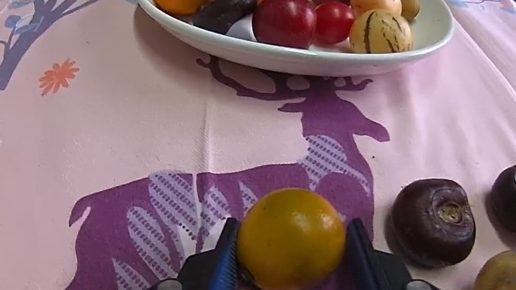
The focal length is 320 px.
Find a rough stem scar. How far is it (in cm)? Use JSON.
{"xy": [451, 212], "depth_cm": 12.8}
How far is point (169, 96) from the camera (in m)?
0.17
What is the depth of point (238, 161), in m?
0.15
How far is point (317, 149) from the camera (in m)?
0.16
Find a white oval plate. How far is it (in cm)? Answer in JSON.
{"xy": [429, 49], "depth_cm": 17.6}
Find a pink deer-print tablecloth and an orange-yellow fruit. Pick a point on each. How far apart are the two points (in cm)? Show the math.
Pink deer-print tablecloth: pixel (86, 127), depth ~ 15.0 cm
Orange-yellow fruit: pixel (291, 240), depth ~ 10.1 cm
Difference across the image ~ 11.8 cm
Depth difference = 15.0 - 10.1 = 4.9 cm
Straight-line distance = sqrt(difference across the image**2 + depth difference**2) = sqrt(11.8**2 + 4.9**2) = 12.8 cm
